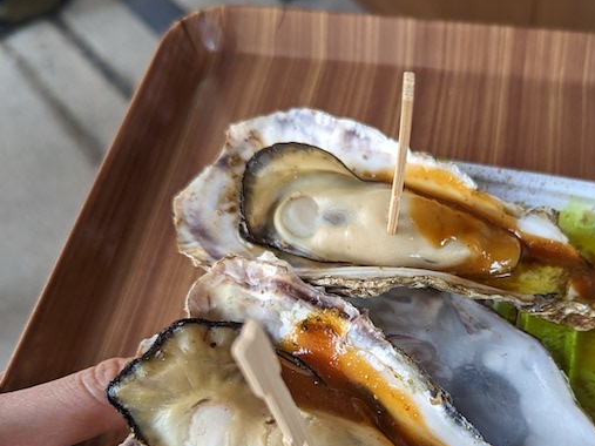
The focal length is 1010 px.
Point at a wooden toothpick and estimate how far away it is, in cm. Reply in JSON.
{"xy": [401, 149], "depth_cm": 27.0}
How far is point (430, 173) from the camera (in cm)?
30.8
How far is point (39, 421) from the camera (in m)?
0.287
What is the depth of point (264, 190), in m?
0.307
